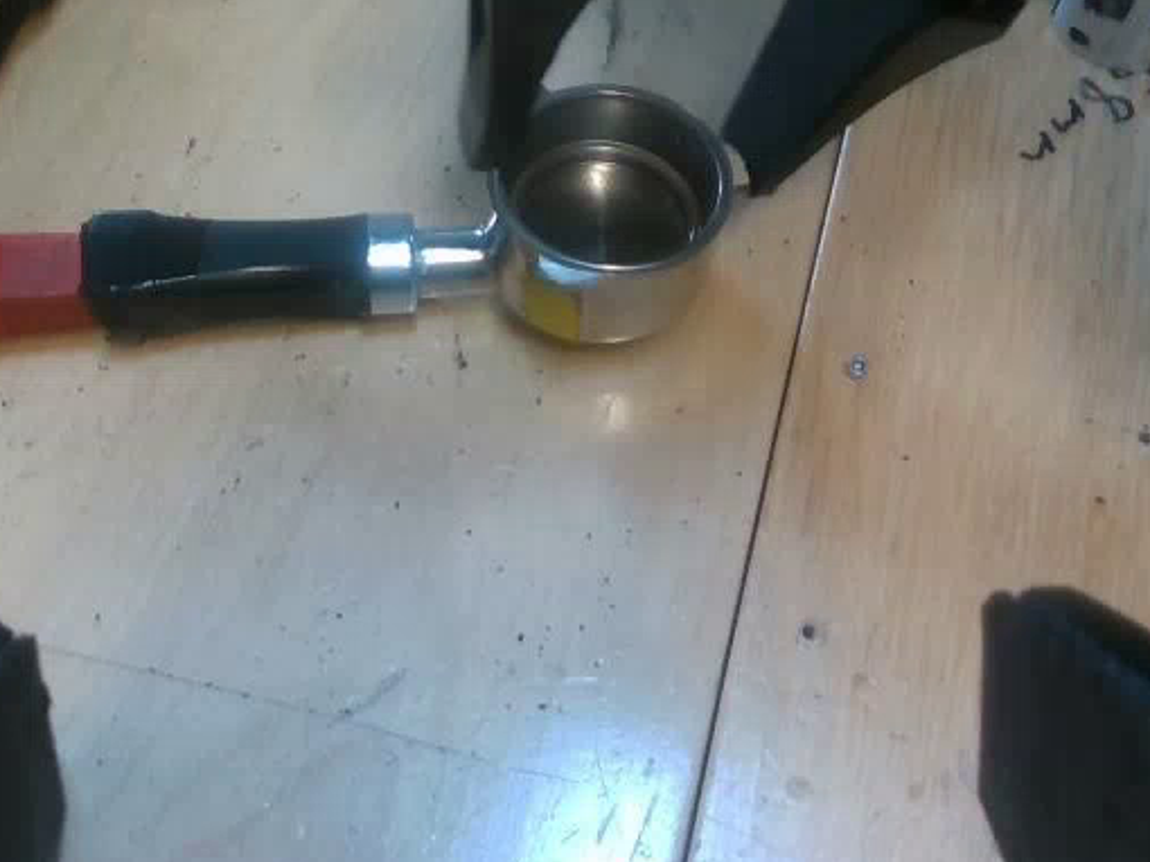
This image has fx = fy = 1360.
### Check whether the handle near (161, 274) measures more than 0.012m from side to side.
Yes.

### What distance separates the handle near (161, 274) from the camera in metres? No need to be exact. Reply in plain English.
The camera is 0.34m from the handle near (161, 274).

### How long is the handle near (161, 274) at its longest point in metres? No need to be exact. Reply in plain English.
0.08m or so.

